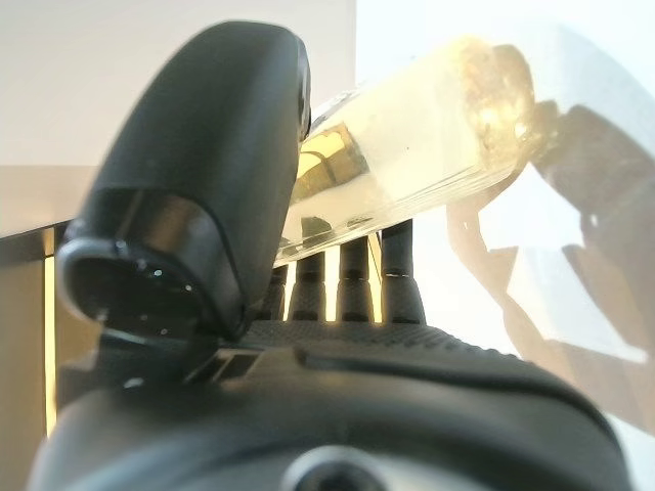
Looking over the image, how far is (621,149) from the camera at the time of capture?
3.08 inches

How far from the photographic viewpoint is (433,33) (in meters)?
0.164

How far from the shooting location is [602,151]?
0.084m

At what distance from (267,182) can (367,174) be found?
0.153 ft

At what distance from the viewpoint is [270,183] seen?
0.198ft

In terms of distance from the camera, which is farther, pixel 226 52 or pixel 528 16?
pixel 528 16

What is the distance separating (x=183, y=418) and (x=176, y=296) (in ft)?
0.059

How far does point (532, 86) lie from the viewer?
0.101m

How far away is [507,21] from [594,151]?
0.059 m

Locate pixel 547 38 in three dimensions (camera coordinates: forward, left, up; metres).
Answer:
(0.094, -0.075, 0.063)

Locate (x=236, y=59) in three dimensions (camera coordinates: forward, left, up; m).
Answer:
(0.062, 0.013, 0.037)

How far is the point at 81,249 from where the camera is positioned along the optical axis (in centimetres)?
4.6

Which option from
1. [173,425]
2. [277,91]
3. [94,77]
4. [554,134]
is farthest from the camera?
[94,77]

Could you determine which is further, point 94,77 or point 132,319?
point 94,77

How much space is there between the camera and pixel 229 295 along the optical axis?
0.053 m

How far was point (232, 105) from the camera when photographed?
0.057 m

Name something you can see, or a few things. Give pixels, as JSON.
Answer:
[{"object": "bottle", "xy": [430, 134]}]
